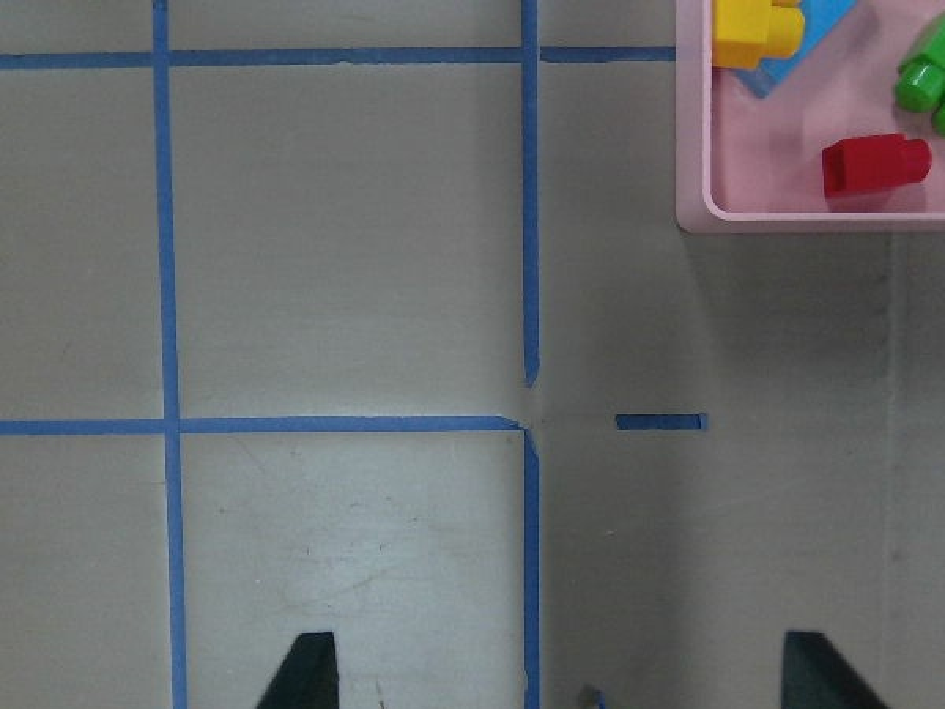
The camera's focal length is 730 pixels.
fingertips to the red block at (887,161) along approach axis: 12.0 in
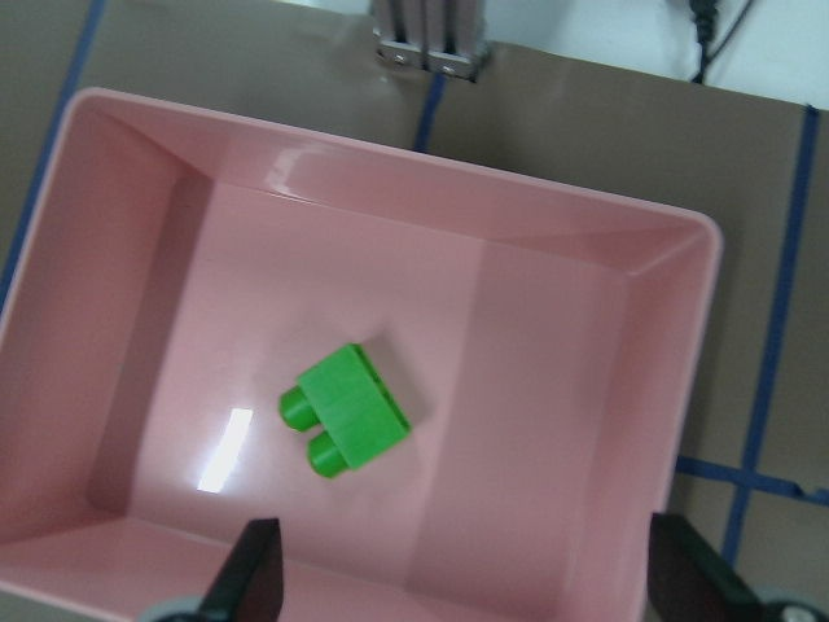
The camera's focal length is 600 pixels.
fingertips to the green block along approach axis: 7.1 in
